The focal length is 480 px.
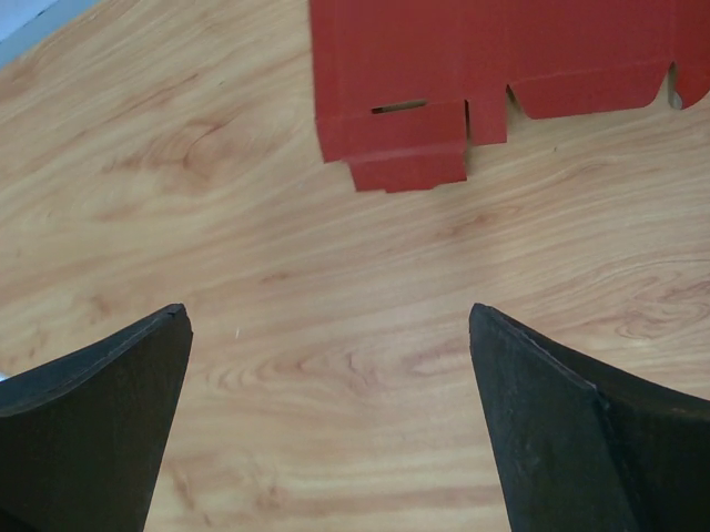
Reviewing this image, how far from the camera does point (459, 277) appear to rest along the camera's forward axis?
30.7cm

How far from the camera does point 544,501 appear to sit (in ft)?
0.331

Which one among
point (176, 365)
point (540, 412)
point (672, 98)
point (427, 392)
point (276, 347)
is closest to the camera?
point (540, 412)

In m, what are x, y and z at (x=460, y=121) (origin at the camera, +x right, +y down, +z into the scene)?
(0.062, -0.085, 0.281)

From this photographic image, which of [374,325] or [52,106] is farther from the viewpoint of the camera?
[52,106]

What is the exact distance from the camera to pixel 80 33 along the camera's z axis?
38.8cm

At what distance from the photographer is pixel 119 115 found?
38.4cm

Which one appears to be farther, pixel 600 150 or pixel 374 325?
pixel 374 325

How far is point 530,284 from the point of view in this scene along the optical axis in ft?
0.964

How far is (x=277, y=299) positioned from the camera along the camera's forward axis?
0.353 m

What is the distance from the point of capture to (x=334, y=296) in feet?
1.107

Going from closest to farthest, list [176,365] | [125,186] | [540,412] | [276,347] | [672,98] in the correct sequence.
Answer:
[540,412] → [176,365] → [672,98] → [276,347] → [125,186]

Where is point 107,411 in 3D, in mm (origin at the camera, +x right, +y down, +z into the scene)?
(-51, 30, 94)

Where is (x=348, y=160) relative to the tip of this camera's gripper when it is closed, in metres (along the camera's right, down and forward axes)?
(0.010, -0.087, 0.163)

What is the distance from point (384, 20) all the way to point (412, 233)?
0.136 meters

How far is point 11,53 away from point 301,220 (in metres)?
0.341

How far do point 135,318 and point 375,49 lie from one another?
292 millimetres

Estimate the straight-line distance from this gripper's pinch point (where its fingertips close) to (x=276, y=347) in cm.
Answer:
21.9

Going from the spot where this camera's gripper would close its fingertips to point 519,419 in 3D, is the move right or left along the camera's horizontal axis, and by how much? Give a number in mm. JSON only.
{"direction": "right", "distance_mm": 52}

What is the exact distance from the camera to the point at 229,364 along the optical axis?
375mm

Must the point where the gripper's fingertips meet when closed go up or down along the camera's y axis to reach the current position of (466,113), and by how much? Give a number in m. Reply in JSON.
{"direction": "up", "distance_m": 0.107}

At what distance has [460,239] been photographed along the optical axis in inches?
11.98

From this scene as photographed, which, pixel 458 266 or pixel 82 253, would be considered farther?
pixel 82 253

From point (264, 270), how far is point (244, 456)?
6.05 inches

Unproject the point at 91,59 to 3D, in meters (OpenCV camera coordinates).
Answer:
(-0.223, -0.175, 0.387)

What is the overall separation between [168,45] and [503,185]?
0.898 feet

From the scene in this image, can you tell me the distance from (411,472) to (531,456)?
0.249m
